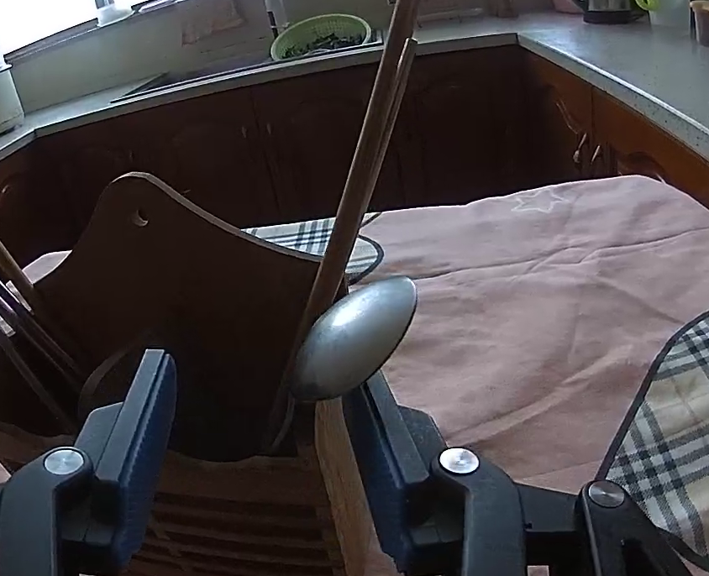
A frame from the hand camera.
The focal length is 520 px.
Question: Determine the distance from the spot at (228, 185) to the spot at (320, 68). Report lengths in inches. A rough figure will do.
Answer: Just about 18 in.

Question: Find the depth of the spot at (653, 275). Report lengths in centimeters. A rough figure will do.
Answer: That's 34 cm.

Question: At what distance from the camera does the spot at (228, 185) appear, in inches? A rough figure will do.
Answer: Maybe 58 in.

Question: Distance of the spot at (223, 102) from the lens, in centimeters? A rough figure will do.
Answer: Looks like 133 cm.

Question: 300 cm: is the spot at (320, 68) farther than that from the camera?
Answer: no

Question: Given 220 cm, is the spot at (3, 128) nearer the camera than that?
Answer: yes

